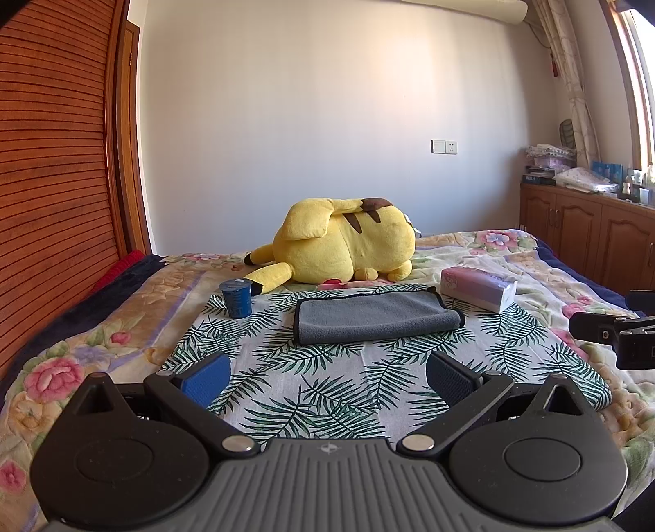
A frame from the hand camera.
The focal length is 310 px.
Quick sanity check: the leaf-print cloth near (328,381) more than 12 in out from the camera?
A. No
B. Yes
B
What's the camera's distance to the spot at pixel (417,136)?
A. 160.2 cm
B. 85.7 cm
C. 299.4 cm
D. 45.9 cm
A
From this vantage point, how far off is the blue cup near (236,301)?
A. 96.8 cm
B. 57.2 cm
B
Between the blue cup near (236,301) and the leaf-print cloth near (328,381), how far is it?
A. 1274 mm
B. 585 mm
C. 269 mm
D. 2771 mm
C
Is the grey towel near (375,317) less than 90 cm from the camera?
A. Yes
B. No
A
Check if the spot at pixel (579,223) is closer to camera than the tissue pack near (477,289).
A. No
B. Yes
A
